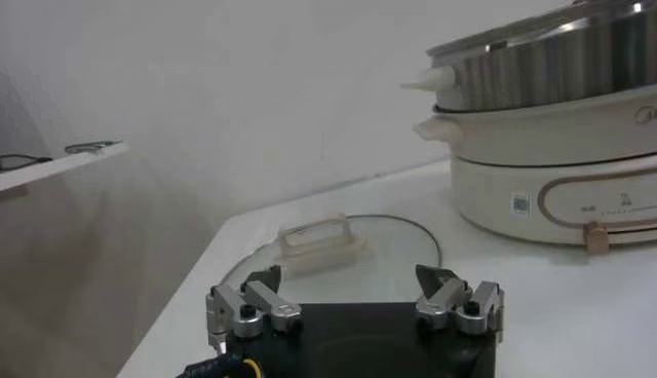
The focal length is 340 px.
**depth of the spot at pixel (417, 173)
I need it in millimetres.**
693 millimeters

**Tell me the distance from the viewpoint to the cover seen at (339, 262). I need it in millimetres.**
434 millimeters

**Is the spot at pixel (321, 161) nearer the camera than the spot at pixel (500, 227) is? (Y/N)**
N

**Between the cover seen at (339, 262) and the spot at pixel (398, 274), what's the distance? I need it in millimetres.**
88 millimeters

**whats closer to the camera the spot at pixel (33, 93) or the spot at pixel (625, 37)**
The spot at pixel (625, 37)

